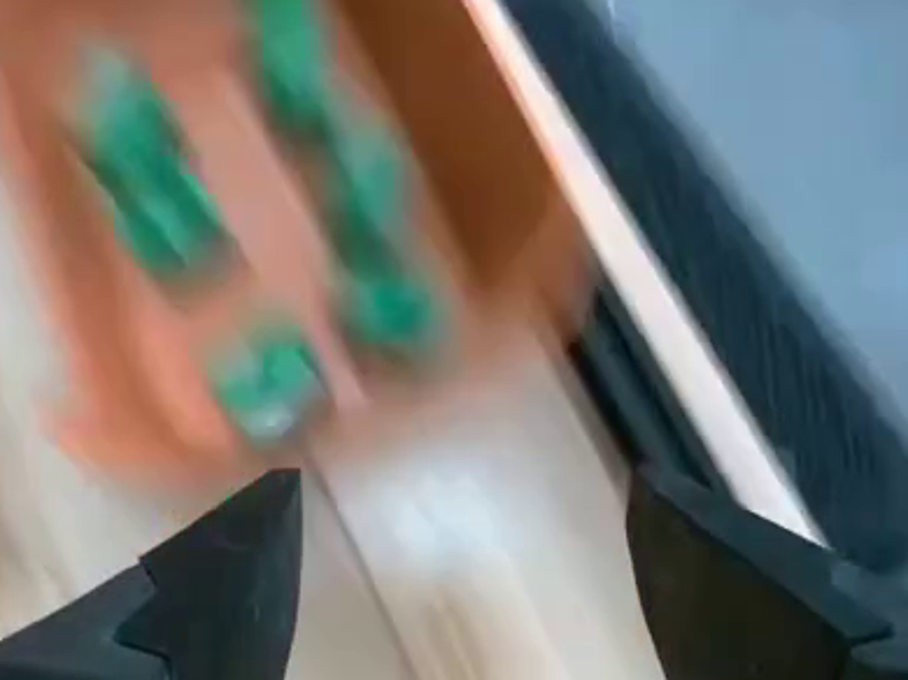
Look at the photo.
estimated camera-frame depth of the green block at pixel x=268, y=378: 10 in
